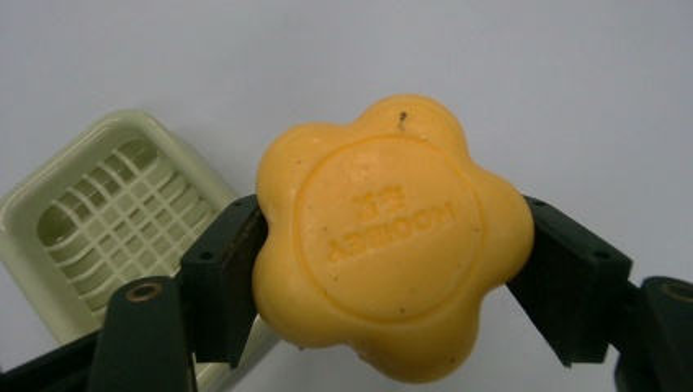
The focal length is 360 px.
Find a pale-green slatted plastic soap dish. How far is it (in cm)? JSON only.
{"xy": [107, 213], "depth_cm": 16.8}
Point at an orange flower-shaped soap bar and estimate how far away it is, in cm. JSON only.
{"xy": [391, 237], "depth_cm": 6.8}
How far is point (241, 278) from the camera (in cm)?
7.4
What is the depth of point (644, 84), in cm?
19.0
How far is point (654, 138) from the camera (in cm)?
18.2
